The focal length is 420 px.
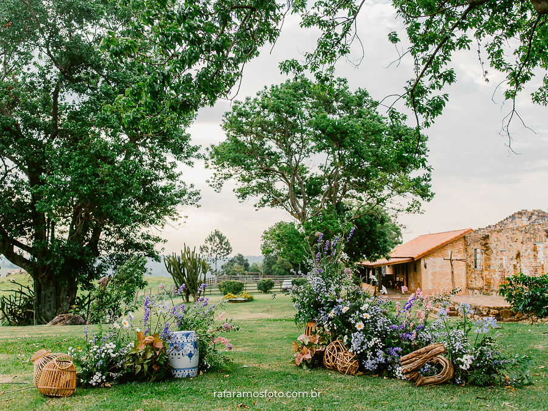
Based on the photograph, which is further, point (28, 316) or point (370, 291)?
point (28, 316)

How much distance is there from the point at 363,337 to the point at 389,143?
4849mm

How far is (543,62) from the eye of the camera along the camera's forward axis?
901 centimetres

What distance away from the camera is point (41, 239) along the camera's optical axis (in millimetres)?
16472

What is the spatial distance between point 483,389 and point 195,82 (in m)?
5.58

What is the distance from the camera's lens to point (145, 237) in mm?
18329

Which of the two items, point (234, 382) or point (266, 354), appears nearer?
point (234, 382)

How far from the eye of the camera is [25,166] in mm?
16384

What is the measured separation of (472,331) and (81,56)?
16.4 meters

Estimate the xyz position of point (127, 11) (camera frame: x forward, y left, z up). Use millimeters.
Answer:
(14028, 4967, 6572)

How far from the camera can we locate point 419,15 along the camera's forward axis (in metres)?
8.44

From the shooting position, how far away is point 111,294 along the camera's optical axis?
14260mm

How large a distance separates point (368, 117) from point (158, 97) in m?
14.2

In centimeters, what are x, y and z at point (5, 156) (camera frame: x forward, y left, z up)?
(1592, 1040, 188)

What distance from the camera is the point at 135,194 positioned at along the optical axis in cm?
1549

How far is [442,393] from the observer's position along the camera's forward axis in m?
4.94

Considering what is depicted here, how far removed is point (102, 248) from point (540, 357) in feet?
53.3

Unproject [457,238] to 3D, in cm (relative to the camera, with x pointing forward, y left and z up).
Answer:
(2649, -1162, -211)

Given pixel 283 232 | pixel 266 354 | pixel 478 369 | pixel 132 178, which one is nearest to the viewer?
pixel 478 369

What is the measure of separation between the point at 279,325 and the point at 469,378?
25.6 ft

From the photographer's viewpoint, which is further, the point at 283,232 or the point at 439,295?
the point at 283,232

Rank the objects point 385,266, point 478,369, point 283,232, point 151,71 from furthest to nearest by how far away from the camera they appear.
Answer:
point 385,266, point 283,232, point 151,71, point 478,369

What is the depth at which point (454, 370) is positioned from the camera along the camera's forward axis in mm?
5332
